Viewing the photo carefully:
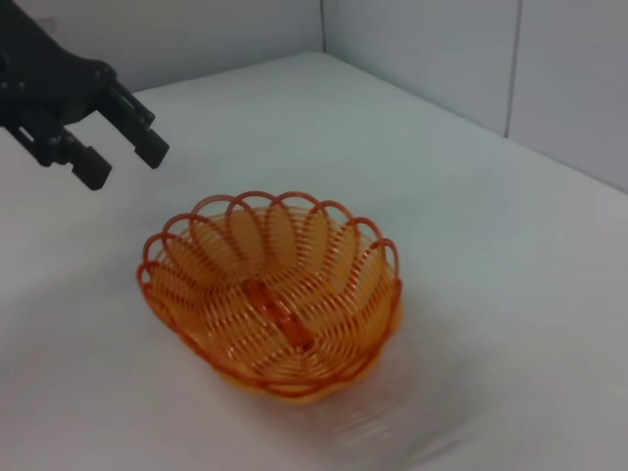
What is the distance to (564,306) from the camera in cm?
36.3

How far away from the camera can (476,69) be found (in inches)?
22.58

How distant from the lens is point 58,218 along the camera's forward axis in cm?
51.1

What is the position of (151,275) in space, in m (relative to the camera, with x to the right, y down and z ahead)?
(-0.103, 0.023, 0.363)

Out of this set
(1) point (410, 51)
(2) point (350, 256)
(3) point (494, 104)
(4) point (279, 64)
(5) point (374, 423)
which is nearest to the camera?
(5) point (374, 423)

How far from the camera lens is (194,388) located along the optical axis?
33.5 centimetres

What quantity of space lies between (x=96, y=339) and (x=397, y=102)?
0.420m

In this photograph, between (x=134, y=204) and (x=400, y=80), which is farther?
(x=400, y=80)

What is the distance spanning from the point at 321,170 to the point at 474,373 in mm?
269

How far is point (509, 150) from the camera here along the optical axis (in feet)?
1.767

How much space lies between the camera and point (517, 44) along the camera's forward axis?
51.5cm

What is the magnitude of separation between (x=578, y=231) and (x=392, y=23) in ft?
1.203

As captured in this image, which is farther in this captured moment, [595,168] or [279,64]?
[279,64]

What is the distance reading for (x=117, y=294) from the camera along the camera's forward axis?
1.357 feet

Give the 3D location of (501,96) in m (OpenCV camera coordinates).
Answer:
(0.167, -0.129, 0.552)

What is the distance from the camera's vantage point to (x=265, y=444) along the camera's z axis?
0.299m

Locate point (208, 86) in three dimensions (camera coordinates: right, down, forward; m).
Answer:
(-0.143, -0.192, 0.763)

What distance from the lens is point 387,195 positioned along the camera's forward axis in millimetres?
493

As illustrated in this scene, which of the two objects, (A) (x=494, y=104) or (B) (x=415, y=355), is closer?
(B) (x=415, y=355)

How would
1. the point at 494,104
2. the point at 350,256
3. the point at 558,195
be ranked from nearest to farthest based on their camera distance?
1. the point at 350,256
2. the point at 558,195
3. the point at 494,104

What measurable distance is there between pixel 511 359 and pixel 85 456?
23.0 centimetres

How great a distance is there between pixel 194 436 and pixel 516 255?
0.241 metres

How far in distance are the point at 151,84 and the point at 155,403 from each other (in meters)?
0.556
